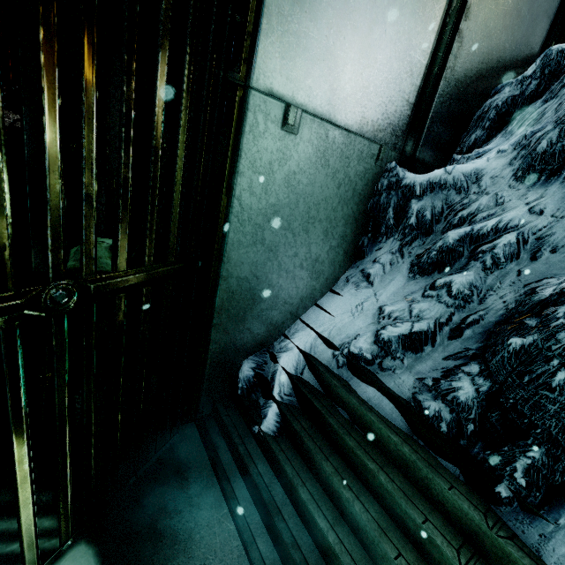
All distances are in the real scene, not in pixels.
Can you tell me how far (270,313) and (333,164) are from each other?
1.35 metres

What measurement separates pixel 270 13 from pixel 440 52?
1.67 metres

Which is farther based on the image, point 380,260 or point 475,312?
point 380,260

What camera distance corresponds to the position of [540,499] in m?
1.28

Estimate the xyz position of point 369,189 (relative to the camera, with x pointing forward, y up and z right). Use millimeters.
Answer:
(2576, 849, 793)

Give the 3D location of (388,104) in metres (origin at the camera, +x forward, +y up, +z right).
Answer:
(2.33, 1.47, 0.88)

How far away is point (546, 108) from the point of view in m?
2.09

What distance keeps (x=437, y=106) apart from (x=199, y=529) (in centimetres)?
383

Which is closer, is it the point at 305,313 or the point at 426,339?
the point at 426,339

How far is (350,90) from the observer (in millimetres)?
2092

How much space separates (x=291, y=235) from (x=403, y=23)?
1781mm

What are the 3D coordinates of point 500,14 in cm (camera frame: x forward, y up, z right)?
(263, 250, 203)

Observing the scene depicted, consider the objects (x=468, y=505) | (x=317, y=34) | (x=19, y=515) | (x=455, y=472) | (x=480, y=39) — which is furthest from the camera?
(x=480, y=39)

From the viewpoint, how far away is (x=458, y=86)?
2689 mm

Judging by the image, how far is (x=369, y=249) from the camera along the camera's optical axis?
2684 millimetres

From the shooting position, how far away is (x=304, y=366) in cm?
238

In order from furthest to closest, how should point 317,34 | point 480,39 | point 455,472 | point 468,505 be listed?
point 480,39
point 317,34
point 455,472
point 468,505

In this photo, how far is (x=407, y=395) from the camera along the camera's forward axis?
1.86 meters

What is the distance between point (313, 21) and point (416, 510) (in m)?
2.89

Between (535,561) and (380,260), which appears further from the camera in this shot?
(380,260)

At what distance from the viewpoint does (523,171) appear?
191 centimetres

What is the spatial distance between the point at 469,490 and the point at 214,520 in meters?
1.52

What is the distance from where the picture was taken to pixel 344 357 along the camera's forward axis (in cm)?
223
